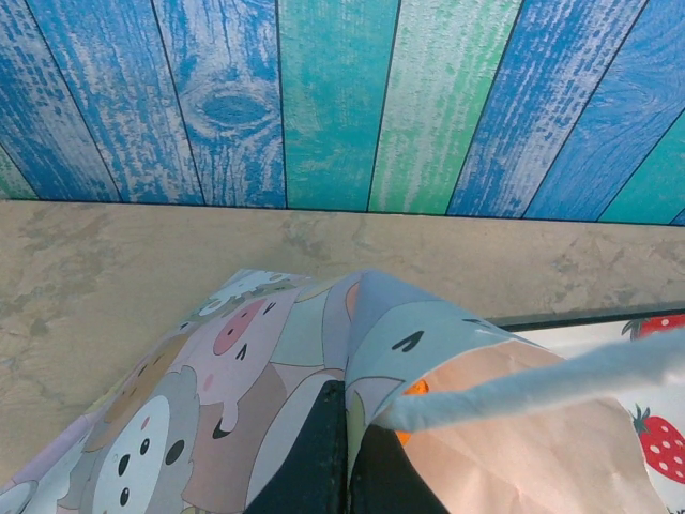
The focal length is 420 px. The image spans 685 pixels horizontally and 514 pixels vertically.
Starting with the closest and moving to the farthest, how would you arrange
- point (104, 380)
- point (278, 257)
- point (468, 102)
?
point (104, 380) < point (468, 102) < point (278, 257)

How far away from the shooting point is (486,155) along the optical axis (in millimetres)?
436

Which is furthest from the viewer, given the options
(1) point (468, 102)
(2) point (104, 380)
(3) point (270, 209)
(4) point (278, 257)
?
(3) point (270, 209)

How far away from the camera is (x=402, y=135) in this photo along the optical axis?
416 mm

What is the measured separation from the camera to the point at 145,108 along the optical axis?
390mm

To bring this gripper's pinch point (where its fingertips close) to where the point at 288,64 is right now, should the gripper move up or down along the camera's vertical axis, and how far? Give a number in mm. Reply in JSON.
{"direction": "up", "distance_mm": 199}

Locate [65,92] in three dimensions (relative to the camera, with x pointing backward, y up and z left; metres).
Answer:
(-0.375, 0.150, 0.253)

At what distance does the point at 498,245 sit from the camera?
46.0 cm

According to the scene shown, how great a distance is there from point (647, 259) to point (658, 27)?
24.3cm

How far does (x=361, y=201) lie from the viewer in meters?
0.49

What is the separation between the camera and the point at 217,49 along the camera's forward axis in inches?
13.69

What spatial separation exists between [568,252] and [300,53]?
0.35 m

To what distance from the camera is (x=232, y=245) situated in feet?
1.43

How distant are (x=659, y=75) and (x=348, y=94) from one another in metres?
0.28

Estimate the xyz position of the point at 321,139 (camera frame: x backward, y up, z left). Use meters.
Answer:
(-0.420, 0.118, 0.023)

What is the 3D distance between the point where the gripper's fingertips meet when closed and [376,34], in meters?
0.33

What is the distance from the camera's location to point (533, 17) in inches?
12.92

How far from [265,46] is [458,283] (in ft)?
0.93

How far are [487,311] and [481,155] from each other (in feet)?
0.53

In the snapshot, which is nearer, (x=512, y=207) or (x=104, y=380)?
(x=104, y=380)

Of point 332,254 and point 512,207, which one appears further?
point 512,207

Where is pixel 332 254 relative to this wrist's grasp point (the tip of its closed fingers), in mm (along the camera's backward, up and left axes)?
(-343, 36, 13)

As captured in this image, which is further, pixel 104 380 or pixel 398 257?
pixel 398 257

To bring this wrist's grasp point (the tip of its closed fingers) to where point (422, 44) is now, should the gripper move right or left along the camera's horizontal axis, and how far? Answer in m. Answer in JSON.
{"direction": "right", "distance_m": 0.064}

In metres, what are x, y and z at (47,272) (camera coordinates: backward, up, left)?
(-0.404, -0.015, 0.290)

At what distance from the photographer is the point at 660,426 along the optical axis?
352 mm

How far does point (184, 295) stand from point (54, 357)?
0.12 meters
